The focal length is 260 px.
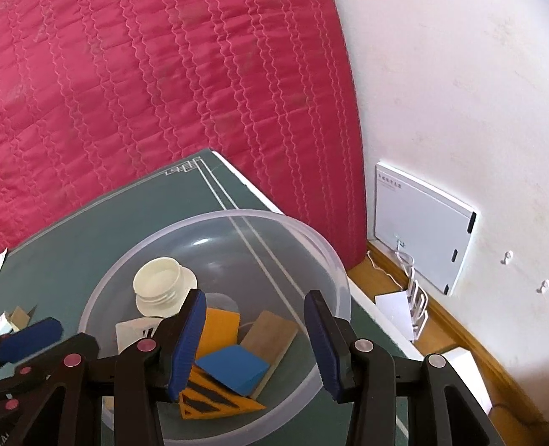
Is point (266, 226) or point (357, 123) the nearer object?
point (266, 226)

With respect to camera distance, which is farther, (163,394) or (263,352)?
(263,352)

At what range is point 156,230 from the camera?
0.335m

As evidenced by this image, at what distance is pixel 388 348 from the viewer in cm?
15.0

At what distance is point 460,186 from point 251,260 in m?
0.613

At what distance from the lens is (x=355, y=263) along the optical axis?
1.091 m

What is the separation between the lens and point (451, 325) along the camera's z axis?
0.697m

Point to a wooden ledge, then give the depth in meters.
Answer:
(462, 342), 0.656 meters

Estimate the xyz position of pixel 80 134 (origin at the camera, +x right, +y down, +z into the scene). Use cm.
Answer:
(-45.3, -21.5, 46.0)

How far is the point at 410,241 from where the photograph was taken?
0.807 meters

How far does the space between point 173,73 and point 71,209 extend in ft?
1.391

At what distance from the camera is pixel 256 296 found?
8.38 inches

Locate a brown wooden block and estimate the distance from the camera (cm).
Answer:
(269, 338), 15.8 cm

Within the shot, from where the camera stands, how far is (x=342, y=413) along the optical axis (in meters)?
0.122

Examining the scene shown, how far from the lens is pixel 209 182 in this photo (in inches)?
16.65

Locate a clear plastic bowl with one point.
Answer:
[337, 267]

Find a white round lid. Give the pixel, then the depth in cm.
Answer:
(162,285), 20.9 cm

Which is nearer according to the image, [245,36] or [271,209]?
[271,209]

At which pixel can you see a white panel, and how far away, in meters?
(420, 238), 0.756 meters

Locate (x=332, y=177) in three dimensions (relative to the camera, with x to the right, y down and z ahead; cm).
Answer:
(19.0, -14.8, 82.6)

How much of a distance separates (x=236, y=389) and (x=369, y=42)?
830 millimetres

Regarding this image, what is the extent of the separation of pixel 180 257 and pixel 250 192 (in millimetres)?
148

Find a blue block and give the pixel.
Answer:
[231, 367]
